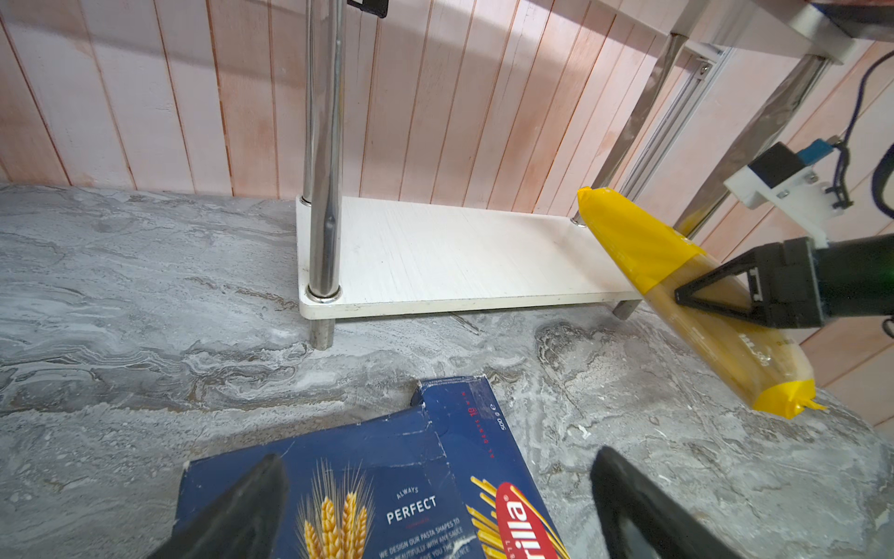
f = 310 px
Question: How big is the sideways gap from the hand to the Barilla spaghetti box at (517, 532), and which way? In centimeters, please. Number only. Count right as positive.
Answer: +4.9

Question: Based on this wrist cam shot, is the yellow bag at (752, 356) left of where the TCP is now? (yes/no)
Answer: no

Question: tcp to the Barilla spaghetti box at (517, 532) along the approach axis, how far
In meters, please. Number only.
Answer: 0.048

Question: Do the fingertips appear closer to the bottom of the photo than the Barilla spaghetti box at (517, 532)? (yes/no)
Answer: no

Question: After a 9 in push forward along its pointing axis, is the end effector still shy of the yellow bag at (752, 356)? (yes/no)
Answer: no

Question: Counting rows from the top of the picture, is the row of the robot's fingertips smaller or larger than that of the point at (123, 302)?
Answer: larger

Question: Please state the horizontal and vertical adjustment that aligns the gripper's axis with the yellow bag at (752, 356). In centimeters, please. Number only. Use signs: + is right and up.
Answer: +27.4, -8.5

